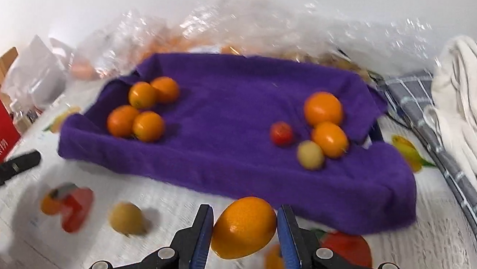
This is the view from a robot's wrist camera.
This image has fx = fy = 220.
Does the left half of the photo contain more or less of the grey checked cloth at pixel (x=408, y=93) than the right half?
less
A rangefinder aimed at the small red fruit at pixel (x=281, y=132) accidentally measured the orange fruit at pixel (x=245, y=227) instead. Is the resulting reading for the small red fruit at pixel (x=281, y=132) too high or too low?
too low
